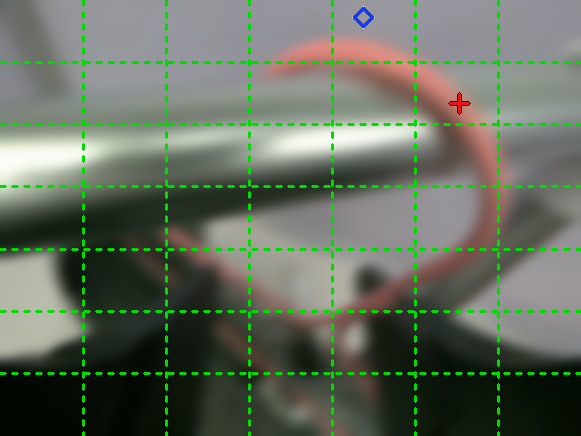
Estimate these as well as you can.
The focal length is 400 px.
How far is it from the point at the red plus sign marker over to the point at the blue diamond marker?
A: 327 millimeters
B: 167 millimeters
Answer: A: 327 millimeters
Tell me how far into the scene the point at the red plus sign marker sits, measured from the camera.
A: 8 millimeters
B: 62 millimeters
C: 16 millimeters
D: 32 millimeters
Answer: B: 62 millimeters
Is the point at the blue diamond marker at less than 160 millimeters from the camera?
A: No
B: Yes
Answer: A: No
